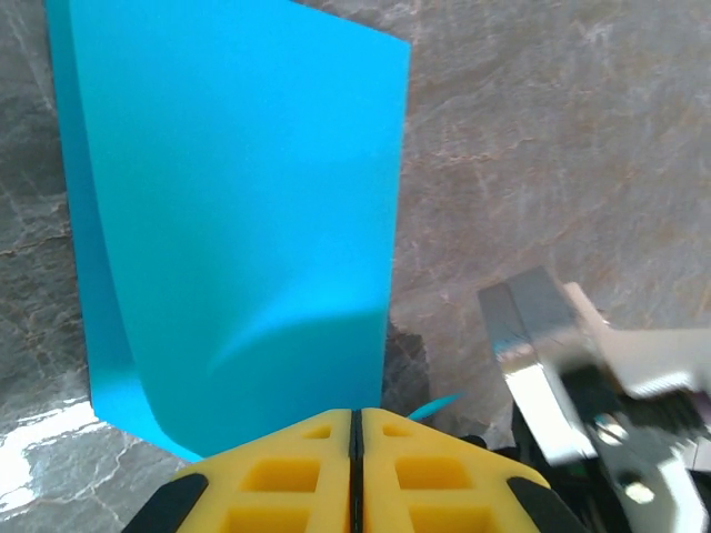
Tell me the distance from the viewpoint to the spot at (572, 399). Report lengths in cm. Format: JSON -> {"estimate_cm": 9.9}
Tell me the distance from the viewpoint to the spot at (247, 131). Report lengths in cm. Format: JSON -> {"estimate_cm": 11.2}
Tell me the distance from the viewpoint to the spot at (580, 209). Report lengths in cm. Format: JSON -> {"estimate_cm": 23.7}
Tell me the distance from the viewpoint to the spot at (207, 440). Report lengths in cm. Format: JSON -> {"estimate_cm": 12.1}
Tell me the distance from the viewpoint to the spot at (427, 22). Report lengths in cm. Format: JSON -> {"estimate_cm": 14.4}
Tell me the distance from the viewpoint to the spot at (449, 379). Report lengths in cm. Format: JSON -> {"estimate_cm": 19.4}
